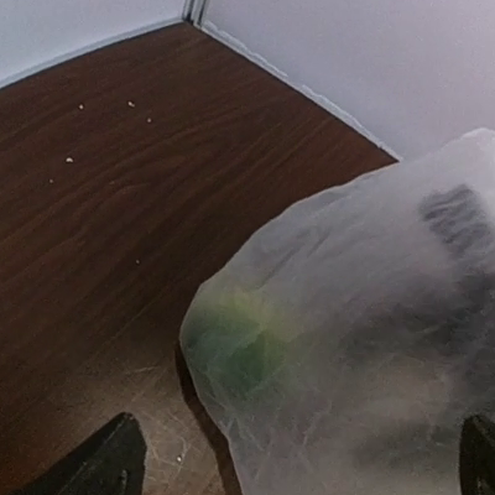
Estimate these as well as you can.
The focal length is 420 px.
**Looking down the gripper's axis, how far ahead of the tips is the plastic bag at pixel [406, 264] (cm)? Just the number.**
8.0

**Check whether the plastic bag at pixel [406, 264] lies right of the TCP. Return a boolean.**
true

